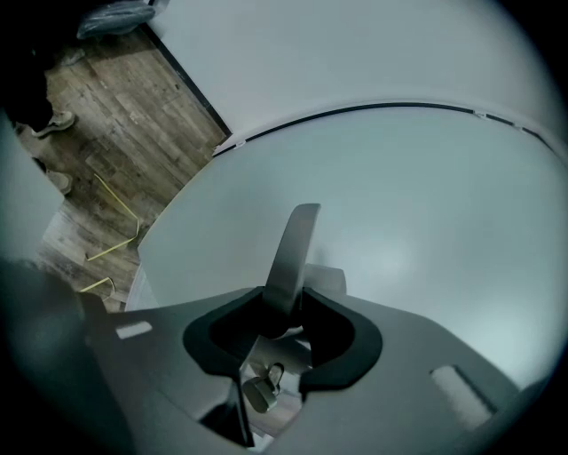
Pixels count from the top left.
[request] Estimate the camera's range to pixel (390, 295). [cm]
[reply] It's roughly 12.3 cm from the lens.
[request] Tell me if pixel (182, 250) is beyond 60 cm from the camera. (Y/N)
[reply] N
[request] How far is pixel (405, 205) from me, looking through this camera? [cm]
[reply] It's about 17.1 cm away.
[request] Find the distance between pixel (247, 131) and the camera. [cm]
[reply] It's roughly 78.2 cm from the lens.
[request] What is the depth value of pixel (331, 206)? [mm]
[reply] Close to 233 mm.
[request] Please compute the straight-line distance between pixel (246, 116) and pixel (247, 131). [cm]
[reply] ~11.7 cm
